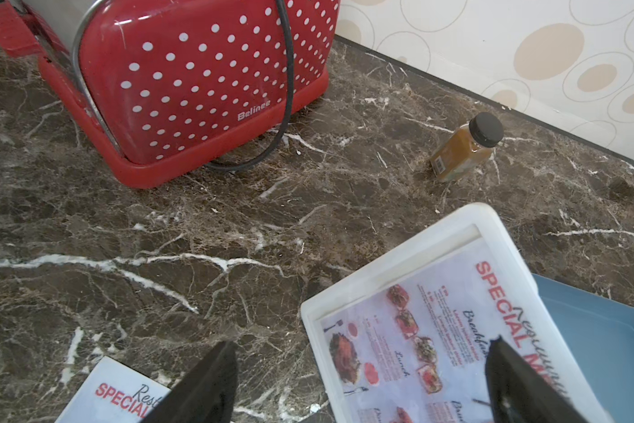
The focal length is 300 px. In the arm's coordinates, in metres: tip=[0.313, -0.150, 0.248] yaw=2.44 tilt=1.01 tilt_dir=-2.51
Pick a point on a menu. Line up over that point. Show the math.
Menu: pixel (428, 352)
Going straight down, the gripper lands at: (275, 360)
Error right in the image: about 0.084 m
Error up in the image: about 0.004 m
Image right, in the arm's axes = (cos(yaw), sin(yaw)) = (cos(2.44), sin(2.44)) = (-0.764, 0.645)
Image up, in the arm's axes = (-sin(yaw), cos(yaw)) = (-0.645, -0.764)
Move = error right * image right + error up * image up = 0.084 * (-0.764, 0.645) + 0.004 * (-0.645, -0.764) = (-0.067, 0.051) m
Goal = tip + move = (0.313, -0.150) + (-0.067, 0.051) = (0.246, -0.099) m
Length of the move = sqrt((-0.067)^2 + 0.051^2) = 0.084 m
Lined up before moving (within 0.02 m)? 0.084 >= 0.02, so no
